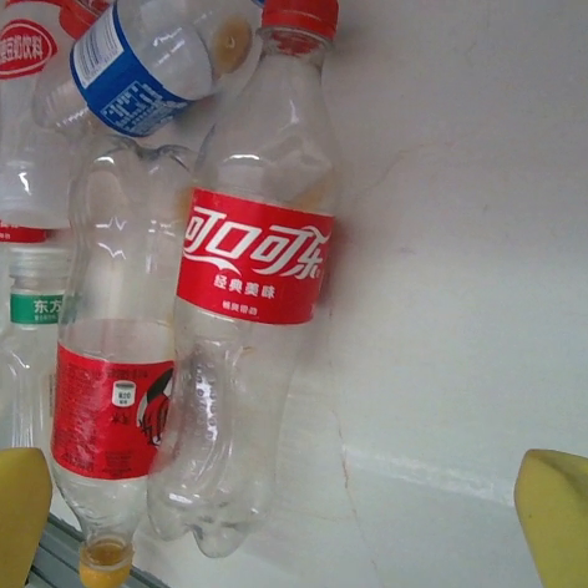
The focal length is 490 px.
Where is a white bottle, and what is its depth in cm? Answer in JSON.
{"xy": [152, 56], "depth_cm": 21.7}
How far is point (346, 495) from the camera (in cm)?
23.1
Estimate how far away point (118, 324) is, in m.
0.236
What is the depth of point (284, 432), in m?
0.251
